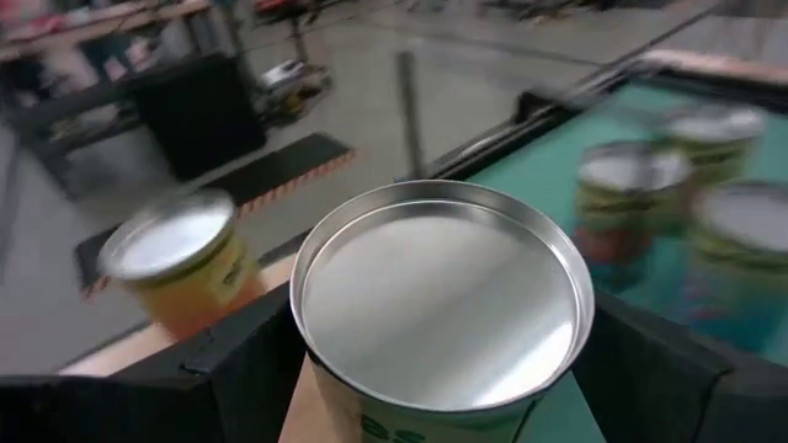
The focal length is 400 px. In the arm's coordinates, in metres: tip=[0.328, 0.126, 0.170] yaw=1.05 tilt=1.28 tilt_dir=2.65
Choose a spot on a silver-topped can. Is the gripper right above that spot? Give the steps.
Silver-topped can: pixel (715, 133)
Going straight down, the gripper lands at: (434, 294)
Error right in the picture ≈ 0.222 m
Error up in the picture ≈ 0.201 m
Picture right, in the arm's axes = (cos(yaw), sin(yaw)) = (cos(1.05), sin(1.05)) = (0.498, 0.867)
Picture up, in the arm's axes = (-sin(yaw), cos(yaw)) = (-0.867, 0.498)
Move = error right · picture right + error up · picture up = 0.222 · (0.498, 0.867) + 0.201 · (-0.867, 0.498) = (-0.064, 0.293) m
Goal = tip + move = (0.328, 0.126) + (-0.064, 0.293) = (0.264, 0.419) m
Distance to move = √((-0.064)² + 0.293²) = 0.300 m
Lined up (within 0.02 m)? 0.300 ≥ 0.02, so no
